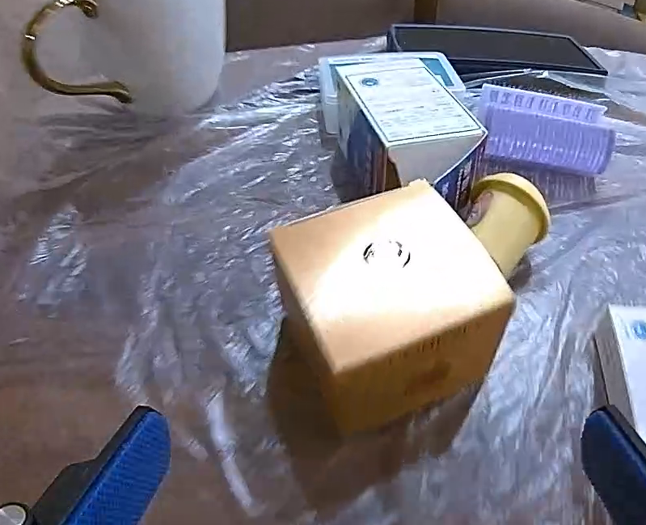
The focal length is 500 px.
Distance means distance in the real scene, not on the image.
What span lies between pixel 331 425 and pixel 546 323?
9.0 cm

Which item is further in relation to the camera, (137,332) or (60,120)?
(60,120)

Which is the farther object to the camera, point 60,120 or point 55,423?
point 60,120

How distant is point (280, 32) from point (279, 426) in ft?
3.937

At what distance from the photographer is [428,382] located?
0.461 ft

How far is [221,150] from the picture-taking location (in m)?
0.257

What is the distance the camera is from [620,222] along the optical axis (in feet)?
0.685

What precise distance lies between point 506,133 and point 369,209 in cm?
11.7

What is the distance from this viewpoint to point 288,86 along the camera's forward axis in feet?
0.991

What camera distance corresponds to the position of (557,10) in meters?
0.880

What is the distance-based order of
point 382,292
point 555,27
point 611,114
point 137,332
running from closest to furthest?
point 382,292 → point 137,332 → point 611,114 → point 555,27

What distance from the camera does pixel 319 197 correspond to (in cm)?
22.7

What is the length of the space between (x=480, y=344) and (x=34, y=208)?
233mm

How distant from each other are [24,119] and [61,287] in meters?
0.190

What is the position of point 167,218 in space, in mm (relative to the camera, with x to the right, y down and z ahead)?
(-73, -21, 223)

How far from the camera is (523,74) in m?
0.293

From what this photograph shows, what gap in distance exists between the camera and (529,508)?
128 millimetres

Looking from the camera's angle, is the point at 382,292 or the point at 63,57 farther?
the point at 63,57

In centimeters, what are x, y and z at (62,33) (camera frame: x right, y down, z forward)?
(-75.9, -65.2, 117.2)

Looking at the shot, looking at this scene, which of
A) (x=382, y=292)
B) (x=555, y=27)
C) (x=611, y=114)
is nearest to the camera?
(x=382, y=292)

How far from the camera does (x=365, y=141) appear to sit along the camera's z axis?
209 mm

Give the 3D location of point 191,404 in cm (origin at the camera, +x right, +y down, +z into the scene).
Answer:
(-4.6, 4.7, 16.0)

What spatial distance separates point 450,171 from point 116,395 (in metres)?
0.147
